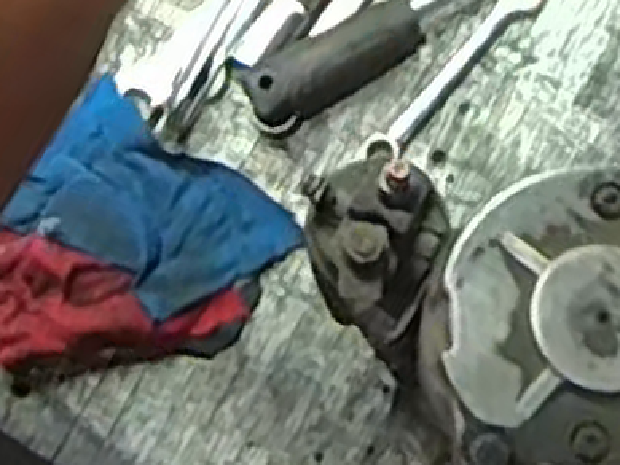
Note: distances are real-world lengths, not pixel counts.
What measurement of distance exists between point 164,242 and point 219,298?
1.69 inches

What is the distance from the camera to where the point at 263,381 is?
0.67 m

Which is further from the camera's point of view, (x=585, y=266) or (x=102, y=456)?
(x=102, y=456)

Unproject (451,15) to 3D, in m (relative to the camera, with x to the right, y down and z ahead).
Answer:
(0.084, -0.128, 0.712)

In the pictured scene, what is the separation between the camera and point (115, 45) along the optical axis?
71.3cm

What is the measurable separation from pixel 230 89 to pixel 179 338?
5.77 inches

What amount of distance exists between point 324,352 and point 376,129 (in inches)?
5.13

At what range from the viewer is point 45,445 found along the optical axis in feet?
2.21

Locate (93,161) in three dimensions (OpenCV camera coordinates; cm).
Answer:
(-12.5, -4.1, 69.7)

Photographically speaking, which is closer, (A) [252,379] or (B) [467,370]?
(B) [467,370]

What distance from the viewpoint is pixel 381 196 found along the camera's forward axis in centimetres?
40.7

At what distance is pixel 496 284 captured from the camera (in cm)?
34.1

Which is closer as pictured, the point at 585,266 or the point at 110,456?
the point at 585,266

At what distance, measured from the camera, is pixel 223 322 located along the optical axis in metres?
0.68

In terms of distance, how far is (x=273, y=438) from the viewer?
668mm

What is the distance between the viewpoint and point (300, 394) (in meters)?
0.67

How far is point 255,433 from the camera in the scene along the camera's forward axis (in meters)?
0.67

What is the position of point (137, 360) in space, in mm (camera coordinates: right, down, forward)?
(-95, 71, 680)

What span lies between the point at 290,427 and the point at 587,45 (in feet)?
0.91

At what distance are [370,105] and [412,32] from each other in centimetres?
4.9

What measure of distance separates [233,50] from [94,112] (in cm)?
8.8
